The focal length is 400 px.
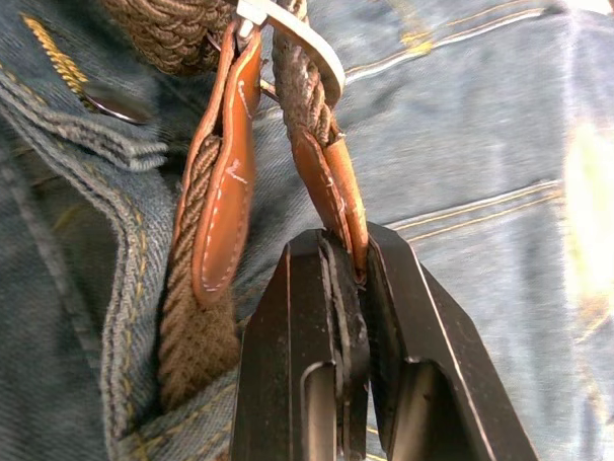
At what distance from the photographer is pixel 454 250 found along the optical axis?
16.5cm

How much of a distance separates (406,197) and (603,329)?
15.2cm

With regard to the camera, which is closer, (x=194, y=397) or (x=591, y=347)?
(x=194, y=397)

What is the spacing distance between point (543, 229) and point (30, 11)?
8.68 inches

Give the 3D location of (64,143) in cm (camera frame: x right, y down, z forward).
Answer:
(-5.1, -1.8, 8.1)

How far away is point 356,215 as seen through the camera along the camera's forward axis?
7.7 cm

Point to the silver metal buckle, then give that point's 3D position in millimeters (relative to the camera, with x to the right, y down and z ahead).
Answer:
(292,29), at (-3, -40, 78)

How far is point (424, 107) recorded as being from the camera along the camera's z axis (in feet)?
0.57

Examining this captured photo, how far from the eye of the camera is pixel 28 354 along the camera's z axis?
9.2 centimetres

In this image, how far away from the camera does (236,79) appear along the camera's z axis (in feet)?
0.27

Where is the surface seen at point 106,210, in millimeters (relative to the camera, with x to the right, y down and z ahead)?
(-39, -4, 76)

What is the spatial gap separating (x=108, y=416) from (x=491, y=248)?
0.524 ft

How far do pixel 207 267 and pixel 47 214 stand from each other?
0.179ft

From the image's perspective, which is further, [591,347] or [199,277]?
[591,347]

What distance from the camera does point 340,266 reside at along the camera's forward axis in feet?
0.24

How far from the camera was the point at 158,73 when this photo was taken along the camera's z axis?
12.0 cm

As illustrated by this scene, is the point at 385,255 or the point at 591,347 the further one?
the point at 591,347

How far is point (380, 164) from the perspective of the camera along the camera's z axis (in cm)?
16.1
